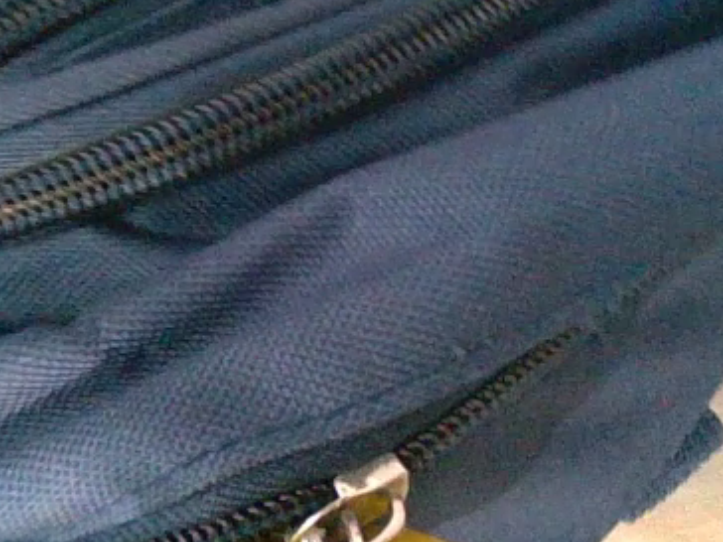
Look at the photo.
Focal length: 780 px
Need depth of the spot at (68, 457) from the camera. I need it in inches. 3.0 inches
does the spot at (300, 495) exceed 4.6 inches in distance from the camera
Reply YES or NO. NO
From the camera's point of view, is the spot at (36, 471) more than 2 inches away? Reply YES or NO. YES
